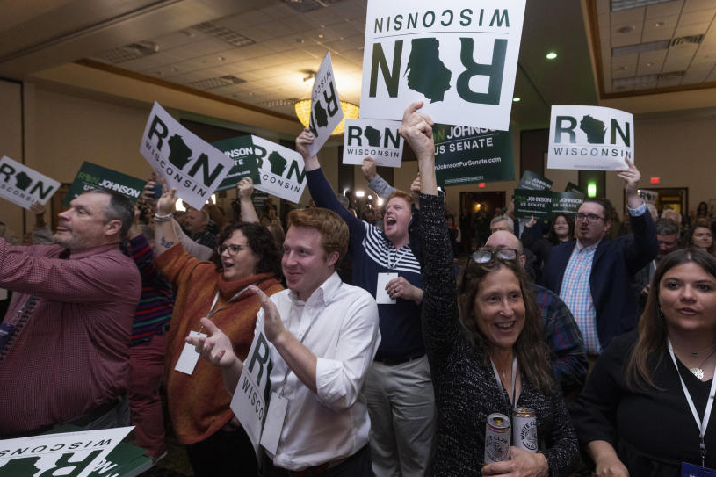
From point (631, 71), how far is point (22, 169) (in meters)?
11.4

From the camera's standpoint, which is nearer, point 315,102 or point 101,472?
point 101,472

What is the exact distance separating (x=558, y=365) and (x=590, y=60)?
8216 millimetres

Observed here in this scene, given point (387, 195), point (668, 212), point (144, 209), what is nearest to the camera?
point (387, 195)

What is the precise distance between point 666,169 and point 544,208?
407 inches

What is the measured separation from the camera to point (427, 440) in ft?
7.69

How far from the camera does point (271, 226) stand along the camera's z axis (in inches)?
152

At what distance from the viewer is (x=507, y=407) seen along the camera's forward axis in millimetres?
1424

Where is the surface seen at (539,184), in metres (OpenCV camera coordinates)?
(2.25, -0.66, 5.92)

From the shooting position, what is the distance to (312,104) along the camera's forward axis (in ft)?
8.52

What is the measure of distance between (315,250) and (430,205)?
0.40 meters

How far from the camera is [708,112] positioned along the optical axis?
1279 centimetres

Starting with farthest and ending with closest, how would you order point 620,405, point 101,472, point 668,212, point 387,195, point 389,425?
point 668,212, point 387,195, point 389,425, point 620,405, point 101,472

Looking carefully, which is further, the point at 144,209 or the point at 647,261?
the point at 144,209

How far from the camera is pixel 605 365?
1.55m

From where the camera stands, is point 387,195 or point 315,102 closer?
point 315,102

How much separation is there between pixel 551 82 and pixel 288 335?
391 inches

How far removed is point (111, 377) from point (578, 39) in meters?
7.95

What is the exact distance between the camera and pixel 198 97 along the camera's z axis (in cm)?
1215

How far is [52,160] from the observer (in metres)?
10.9

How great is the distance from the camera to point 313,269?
1.60m

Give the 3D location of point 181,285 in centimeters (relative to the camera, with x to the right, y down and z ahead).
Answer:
(-85, 23, 239)

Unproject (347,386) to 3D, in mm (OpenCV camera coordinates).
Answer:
(-29, 429, 1401)
